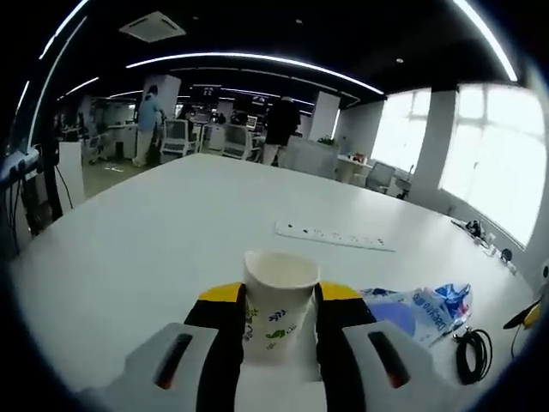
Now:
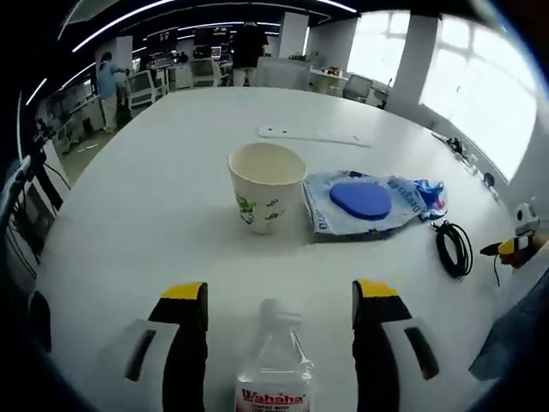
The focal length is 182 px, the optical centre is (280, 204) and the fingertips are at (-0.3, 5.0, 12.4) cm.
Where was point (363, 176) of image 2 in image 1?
[387, 293]
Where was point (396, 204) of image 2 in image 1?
[420, 324]
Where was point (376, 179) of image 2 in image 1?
[401, 296]
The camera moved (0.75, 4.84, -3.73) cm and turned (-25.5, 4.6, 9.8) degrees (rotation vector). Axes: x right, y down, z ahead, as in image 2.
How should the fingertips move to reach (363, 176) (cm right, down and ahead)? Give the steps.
Match in image 1: (387, 293)
Lens distortion: too large to triangulate
Depth by eye: about 29.7 cm
Right of the camera: about 14.7 cm
Down from the camera: about -4.9 cm
From the fingertips = (right, down, depth) - fingertips = (14.7, -4.9, 29.7) - (-0.3, 5.0, 12.4) = (15.0, -9.9, 17.3) cm
Between the fingers? no
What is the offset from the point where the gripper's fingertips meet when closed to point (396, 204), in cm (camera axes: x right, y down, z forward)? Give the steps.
Match in image 1: (420, 324)
Lens distortion: too large to triangulate
Depth by eye: about 25.3 cm
Right of the camera: about 19.0 cm
Down from the camera: about 0.1 cm
From the fingertips = (right, down, depth) - fingertips = (19.0, 0.1, 25.3) - (-0.3, 5.0, 12.4) = (19.3, -4.9, 12.9) cm
Between the fingers? no
